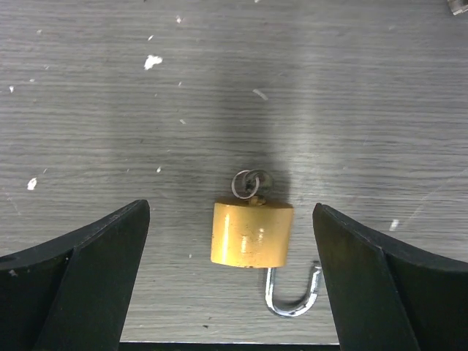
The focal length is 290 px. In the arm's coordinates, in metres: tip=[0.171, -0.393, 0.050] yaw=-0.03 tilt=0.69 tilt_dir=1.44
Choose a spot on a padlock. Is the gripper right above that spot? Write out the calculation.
Padlock: pixel (252, 224)
Spot straight below the gripper: (227, 197)
Offset right in the picture ≈ 0.014 m
Offset up in the picture ≈ -0.014 m
Picture right, in the arm's axes = (cos(yaw), sin(yaw)) = (cos(-0.03), sin(-0.03)) = (1.000, -0.030)
Picture up, in the arm's axes = (-sin(yaw), cos(yaw)) = (0.030, 1.000)
Move = offset right * picture right + offset up * picture up = 0.014 * (1.000, -0.030) + (-0.014) * (0.030, 1.000) = (0.014, -0.014) m
Target = tip + move = (0.171, -0.393) + (0.014, -0.014) = (0.185, -0.407) m
Distance to move = sqrt(0.014^2 + (-0.014)^2) = 0.01980 m
Lined up (within 0.02 m)? 0.01980 < 0.02, so yes
